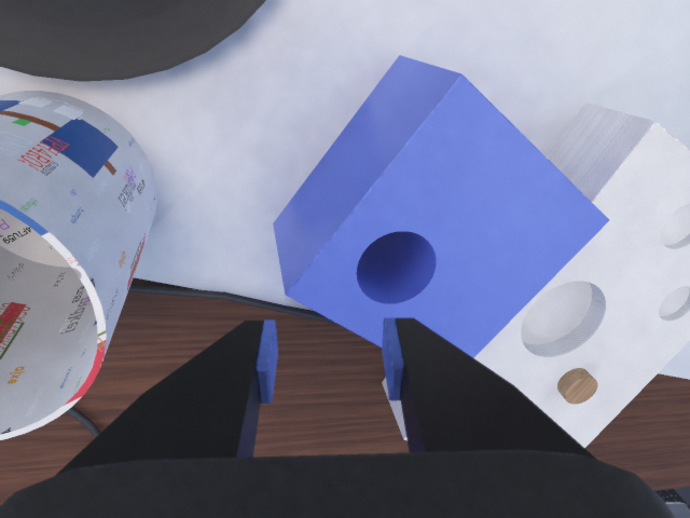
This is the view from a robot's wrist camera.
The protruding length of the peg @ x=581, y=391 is 0.8 cm.
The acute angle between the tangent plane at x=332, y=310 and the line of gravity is 90°.
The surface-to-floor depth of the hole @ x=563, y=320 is 1.1 cm.
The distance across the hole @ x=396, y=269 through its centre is 3.2 cm.
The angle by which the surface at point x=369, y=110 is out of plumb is 0°.
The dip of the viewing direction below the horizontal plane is 60°.
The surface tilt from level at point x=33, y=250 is 0°.
